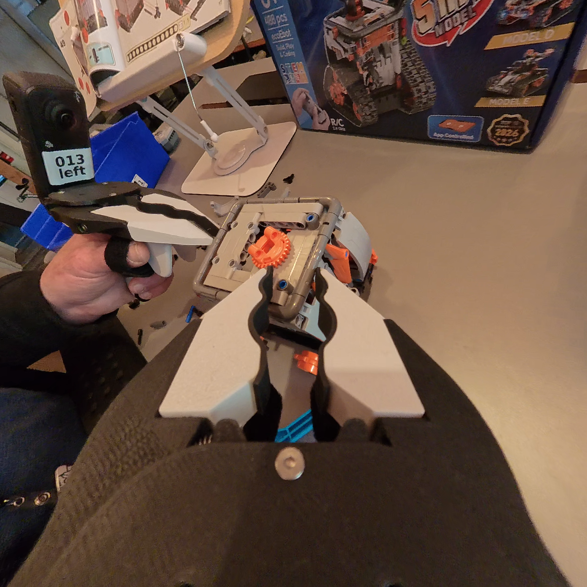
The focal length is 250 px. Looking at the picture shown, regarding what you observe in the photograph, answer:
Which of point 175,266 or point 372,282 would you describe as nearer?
point 372,282

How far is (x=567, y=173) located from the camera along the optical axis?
0.211m

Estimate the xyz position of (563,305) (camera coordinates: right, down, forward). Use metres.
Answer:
(0.191, 0.009, 0.175)

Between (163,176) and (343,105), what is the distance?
45.3cm

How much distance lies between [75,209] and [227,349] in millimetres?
220

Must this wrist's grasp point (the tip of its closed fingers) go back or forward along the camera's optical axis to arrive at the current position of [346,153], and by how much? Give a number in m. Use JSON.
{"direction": "forward", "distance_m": 0.190}

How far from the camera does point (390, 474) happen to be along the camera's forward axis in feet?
0.157

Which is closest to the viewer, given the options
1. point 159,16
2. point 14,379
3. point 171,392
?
point 171,392

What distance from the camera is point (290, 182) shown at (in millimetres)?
366

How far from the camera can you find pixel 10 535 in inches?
7.65

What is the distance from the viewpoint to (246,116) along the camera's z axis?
380 millimetres

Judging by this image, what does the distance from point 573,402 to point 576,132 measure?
0.238 m

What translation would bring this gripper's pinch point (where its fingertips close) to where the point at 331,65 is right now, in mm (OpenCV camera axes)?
(44, -252, 136)

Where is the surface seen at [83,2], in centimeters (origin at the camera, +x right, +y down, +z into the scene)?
(-25.7, -35.8, 30.2)

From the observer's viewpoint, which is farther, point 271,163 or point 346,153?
point 271,163

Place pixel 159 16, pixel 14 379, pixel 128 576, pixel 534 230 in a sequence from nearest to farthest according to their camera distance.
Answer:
1. pixel 128 576
2. pixel 534 230
3. pixel 159 16
4. pixel 14 379

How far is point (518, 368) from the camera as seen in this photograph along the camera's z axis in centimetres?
17.0

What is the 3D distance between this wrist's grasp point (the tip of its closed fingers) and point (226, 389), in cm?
9.6

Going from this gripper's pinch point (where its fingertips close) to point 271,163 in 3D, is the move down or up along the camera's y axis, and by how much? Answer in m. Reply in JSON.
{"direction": "up", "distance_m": 0.200}

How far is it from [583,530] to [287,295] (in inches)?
7.94

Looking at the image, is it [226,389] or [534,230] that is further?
[534,230]

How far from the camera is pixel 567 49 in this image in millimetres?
169

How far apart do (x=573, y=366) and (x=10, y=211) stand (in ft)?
9.256

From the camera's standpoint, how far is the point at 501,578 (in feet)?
0.121

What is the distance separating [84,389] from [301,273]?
1.200ft

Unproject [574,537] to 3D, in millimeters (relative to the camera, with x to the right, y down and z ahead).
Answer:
(150, 130, 131)

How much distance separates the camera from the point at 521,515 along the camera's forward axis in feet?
0.151
